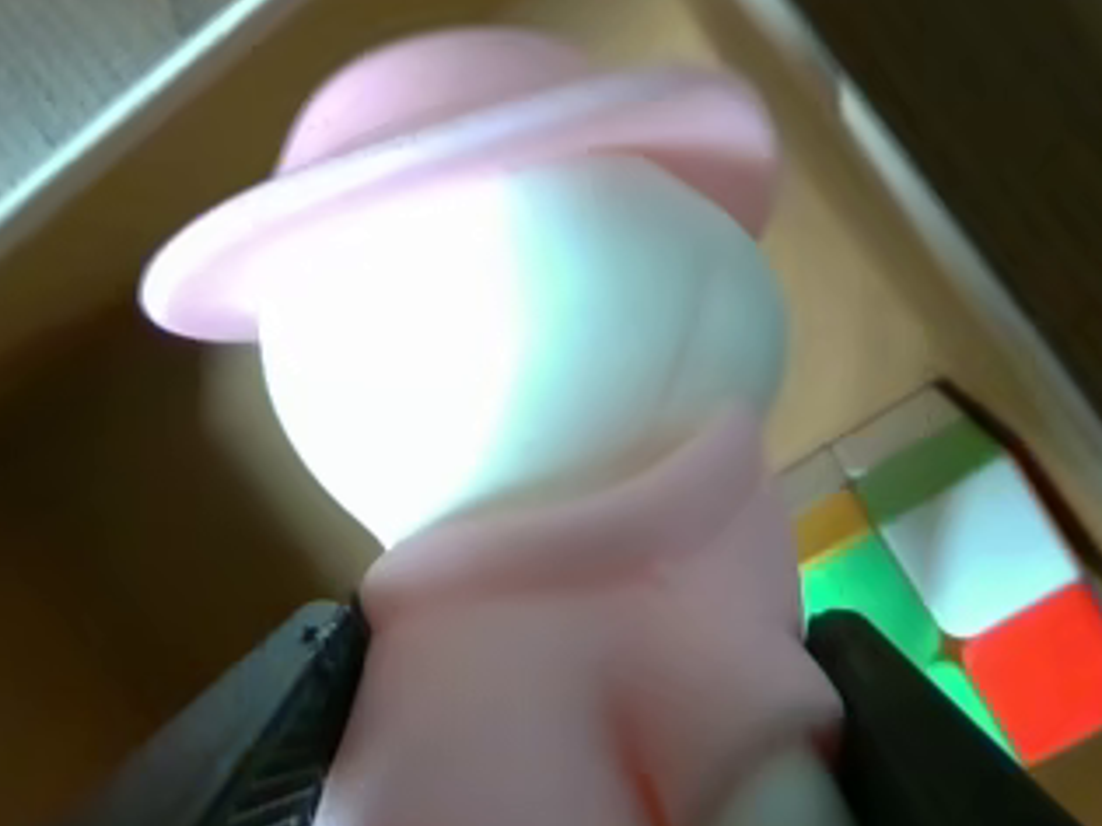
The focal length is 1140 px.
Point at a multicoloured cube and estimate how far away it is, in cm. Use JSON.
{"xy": [932, 547], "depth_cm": 18.8}
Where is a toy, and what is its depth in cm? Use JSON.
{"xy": [491, 271], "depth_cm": 10.3}
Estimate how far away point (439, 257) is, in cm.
10.4
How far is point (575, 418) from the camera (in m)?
0.10
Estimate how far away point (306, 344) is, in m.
0.11
